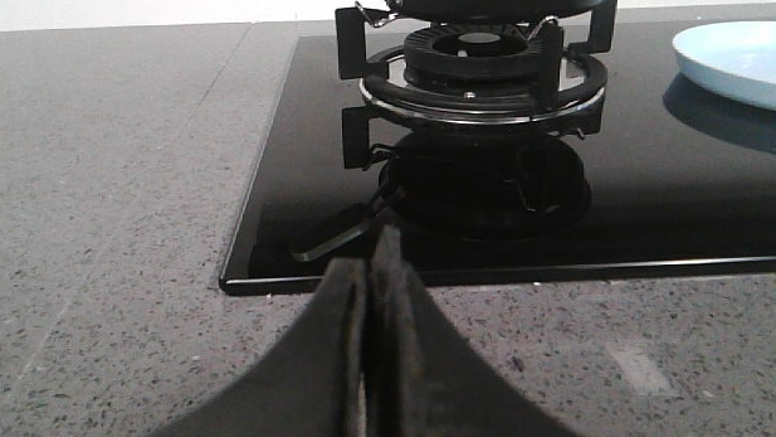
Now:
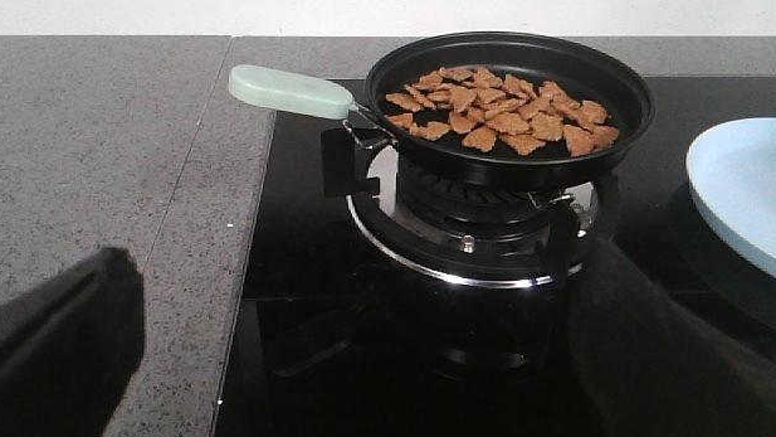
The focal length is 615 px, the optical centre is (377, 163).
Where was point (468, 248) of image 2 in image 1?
[470, 96]
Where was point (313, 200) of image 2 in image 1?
[329, 93]
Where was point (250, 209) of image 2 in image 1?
[273, 102]
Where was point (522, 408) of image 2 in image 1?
[524, 180]
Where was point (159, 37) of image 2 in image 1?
[186, 25]
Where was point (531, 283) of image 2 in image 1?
[529, 119]
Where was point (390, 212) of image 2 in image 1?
[398, 85]
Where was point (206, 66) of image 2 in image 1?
[229, 37]
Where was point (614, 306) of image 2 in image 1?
on the gripper
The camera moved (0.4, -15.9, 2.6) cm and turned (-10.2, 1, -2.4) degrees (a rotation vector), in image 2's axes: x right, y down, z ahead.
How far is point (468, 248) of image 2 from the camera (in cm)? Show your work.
Match in image 1: (470, 96)
Lens distortion: small
With the camera's turn undone = (470, 96) rotated by (10.2, -1, 2.4) degrees = (467, -14)
Shift in y = -14 - 248 = -262 px
Pixels from centre = -14 - 163 = -177 px
Depth = (focal length * move down - pixels from centre * move ahead) / shift = (615 * (-15.9) - (-177) * 2.6) / (-262) = (-9778.5 - (-460.2)) / (-262) = -9318.3 / (-262) = 35.6 cm
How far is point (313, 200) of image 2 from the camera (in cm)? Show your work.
Match in image 1: (329, 93)
Lens distortion: small
With the camera's turn undone = (329, 93) rotated by (10.2, -1, 2.4) degrees = (322, -24)
Shift in y = -24 - 200 = -224 px
Pixels from centre = -24 - 163 = -187 px
Depth = (focal length * move down - pixels from centre * move ahead) / shift = (615 * (-15.9) - (-187) * 2.6) / (-224) = (-9778.5 - (-486.2)) / (-224) = -9292.3 / (-224) = 41.5 cm
